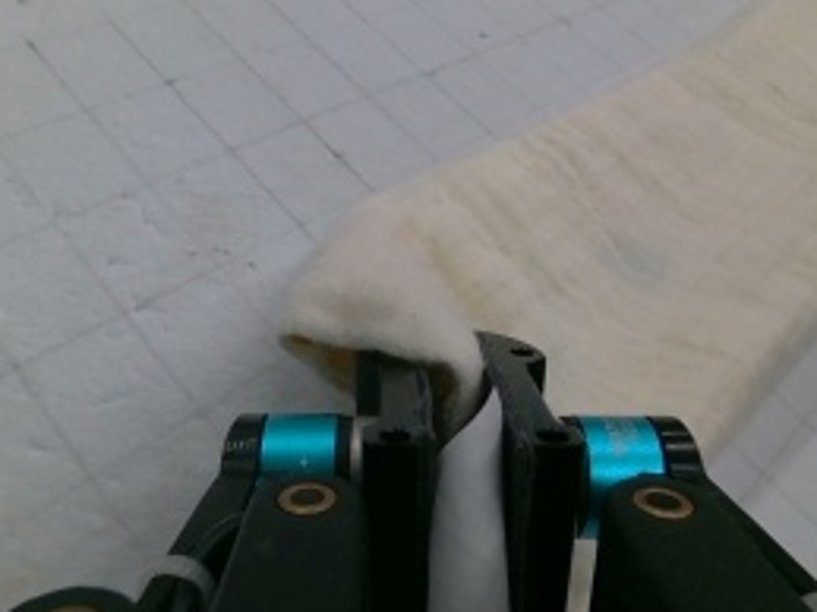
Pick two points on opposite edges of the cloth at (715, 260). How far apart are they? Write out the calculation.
True size: about 7.9 cm
Endpoints: (628, 87), (774, 377)
Size in pixels = sqrt((774 - 628)^2 + (377 - 87)^2) = 325 px
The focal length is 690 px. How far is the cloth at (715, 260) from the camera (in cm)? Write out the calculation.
Depth = focal length * true size / size in pixels = 690 * 7.9 / 325 = 16.8 cm
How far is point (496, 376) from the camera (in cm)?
9.5
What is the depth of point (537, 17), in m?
0.20
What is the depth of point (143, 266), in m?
0.12
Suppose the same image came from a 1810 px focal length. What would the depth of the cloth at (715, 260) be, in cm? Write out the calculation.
Depth = focal length * true size / size in pixels = 1810 * 7.9 / 325 = 44.0 cm
